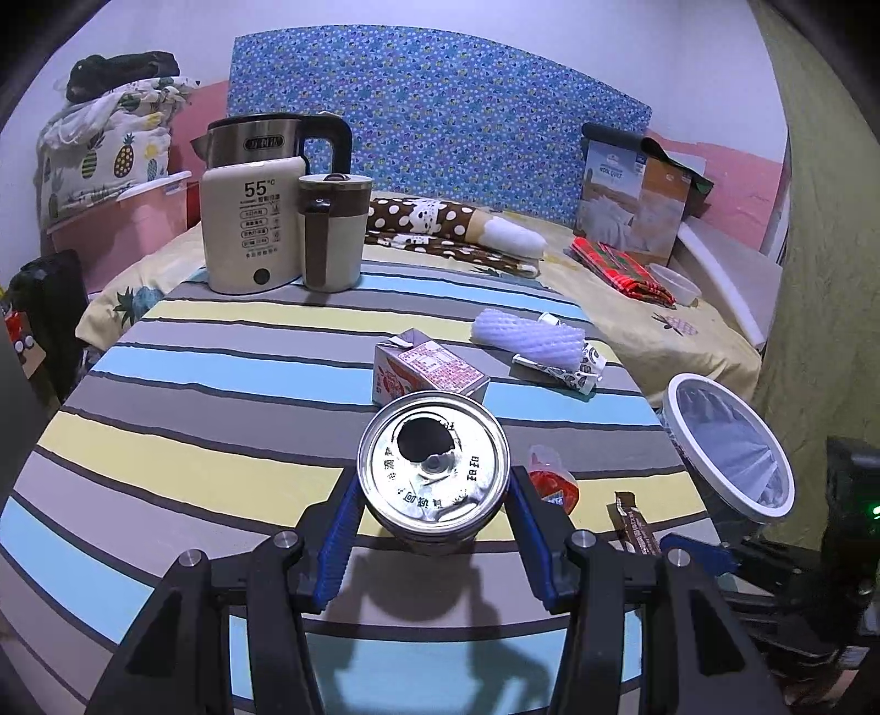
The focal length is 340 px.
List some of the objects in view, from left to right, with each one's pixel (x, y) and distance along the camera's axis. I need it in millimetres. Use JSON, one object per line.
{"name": "beige electric kettle", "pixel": [256, 164], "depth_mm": 269}
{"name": "beige cup with lid", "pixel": [333, 208], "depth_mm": 308}
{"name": "cardboard box", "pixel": [406, 362], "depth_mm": 208}
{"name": "red plastic container", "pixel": [553, 483], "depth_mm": 179}
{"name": "red plaid cloth", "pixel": [622, 272], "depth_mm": 875}
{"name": "cardboard box", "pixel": [632, 202], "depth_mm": 989}
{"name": "brown snack wrapper", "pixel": [633, 528], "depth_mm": 179}

